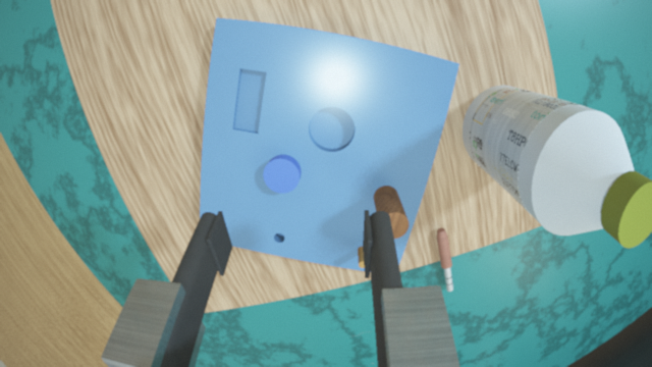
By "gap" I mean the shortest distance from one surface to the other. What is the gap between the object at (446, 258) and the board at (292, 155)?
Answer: 1.0 in
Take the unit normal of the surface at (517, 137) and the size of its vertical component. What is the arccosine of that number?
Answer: 90 deg
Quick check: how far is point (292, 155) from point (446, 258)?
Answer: 6.0 in
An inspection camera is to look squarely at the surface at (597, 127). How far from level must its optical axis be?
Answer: 36 deg
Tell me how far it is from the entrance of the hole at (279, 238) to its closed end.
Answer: 0.4 in
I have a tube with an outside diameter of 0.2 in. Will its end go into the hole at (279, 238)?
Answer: yes
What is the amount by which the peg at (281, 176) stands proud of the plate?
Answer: 0.4 in
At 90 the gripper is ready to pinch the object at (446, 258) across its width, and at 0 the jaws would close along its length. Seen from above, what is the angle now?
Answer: 74 deg
